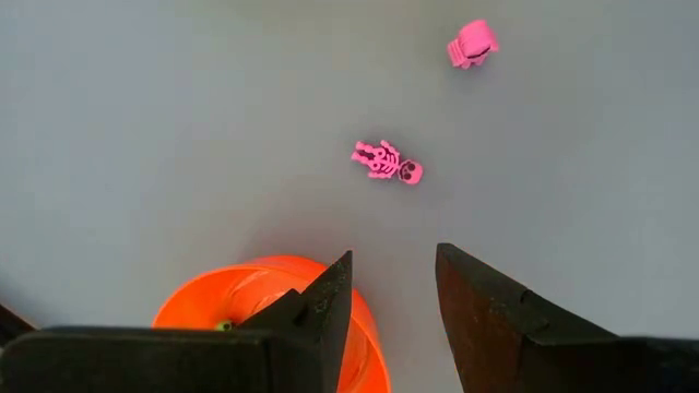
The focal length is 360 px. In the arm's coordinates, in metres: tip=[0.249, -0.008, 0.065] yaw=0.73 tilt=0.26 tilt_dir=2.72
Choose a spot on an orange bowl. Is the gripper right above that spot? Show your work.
Orange bowl: pixel (257, 294)
Going straight down, the gripper lands at: (388, 219)
Gap right in the image: about -0.073 m
Gap up in the image: about -0.044 m
Image right, in the arm's axes = (cos(yaw), sin(yaw)) = (cos(0.73), sin(0.73)) = (0.745, 0.667)
Image up, in the arm's axes = (-sin(yaw), cos(yaw)) = (-0.667, 0.745)
Move = gap right * image right + gap up * image up = -0.073 * (0.745, 0.667) + (-0.044) * (-0.667, 0.745) = (-0.025, -0.081) m
Goal = tip + move = (0.249, -0.008) + (-0.025, -0.081) = (0.224, -0.089) m
Distance to move = sqrt((-0.025)^2 + (-0.081)^2) = 0.085 m
Lined up (within 0.02 m)? 0.085 >= 0.02, so no
